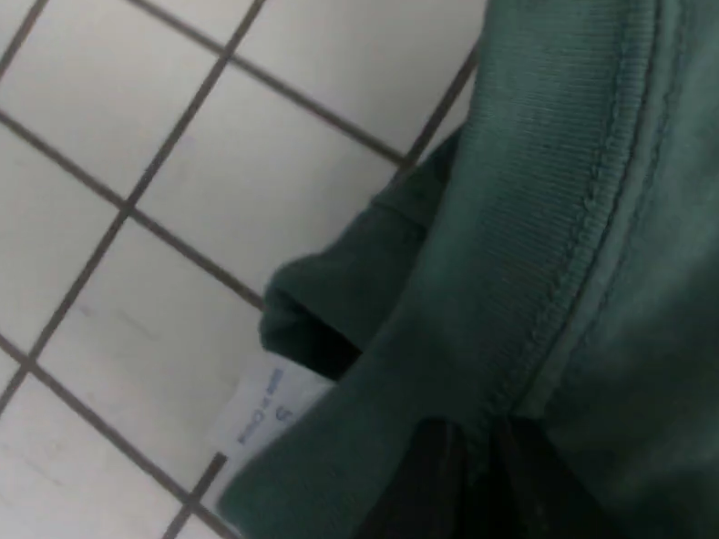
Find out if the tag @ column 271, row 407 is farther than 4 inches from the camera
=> yes
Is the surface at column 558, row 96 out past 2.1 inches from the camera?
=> yes
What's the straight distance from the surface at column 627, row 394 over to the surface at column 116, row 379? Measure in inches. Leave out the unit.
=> 4
